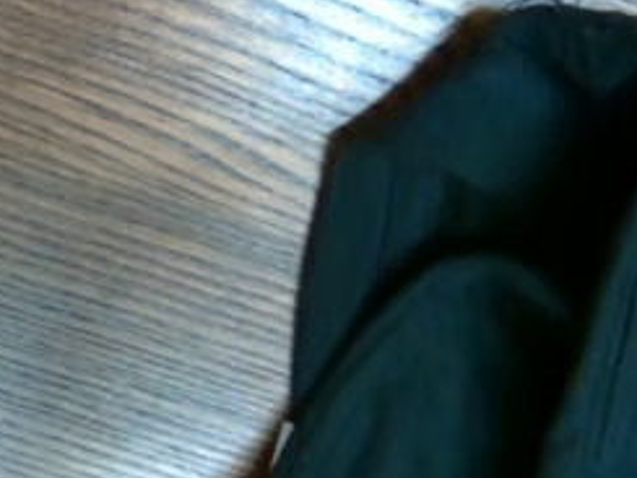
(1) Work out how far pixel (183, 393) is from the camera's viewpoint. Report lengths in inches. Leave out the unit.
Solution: 8.2
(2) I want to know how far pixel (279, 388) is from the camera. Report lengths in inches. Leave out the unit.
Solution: 8.3
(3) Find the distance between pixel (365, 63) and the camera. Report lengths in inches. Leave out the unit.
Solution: 7.6
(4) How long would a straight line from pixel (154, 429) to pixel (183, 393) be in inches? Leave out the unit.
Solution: 0.5
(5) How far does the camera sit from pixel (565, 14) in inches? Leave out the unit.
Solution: 7.8
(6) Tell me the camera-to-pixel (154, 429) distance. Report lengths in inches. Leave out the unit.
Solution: 8.2
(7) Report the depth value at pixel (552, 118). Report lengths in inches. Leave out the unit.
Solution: 7.9
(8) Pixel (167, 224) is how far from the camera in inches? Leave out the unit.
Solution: 7.7
